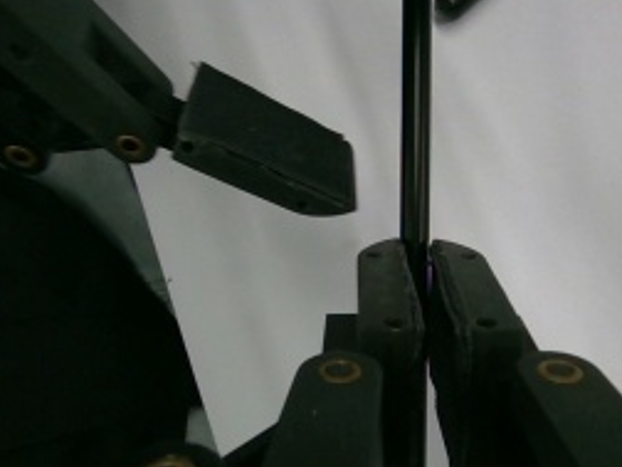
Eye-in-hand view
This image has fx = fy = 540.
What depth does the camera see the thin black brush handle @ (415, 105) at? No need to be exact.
0.09 metres
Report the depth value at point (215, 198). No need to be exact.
0.21 metres
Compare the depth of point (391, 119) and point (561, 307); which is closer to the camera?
Point (561, 307)
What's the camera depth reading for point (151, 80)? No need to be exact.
0.11 metres
